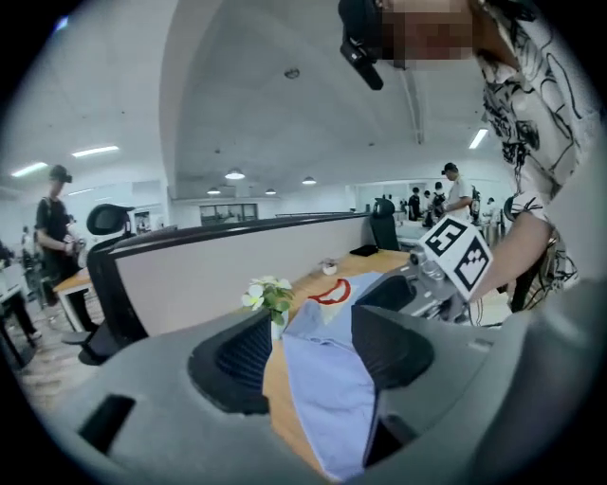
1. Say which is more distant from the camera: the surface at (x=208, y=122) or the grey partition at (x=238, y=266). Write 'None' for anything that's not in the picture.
The surface at (x=208, y=122).
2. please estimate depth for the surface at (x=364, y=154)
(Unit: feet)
Around 16.1 feet.
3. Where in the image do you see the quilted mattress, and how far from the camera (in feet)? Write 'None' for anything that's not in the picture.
None
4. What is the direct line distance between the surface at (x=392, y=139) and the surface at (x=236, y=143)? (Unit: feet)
Around 16.8 feet.
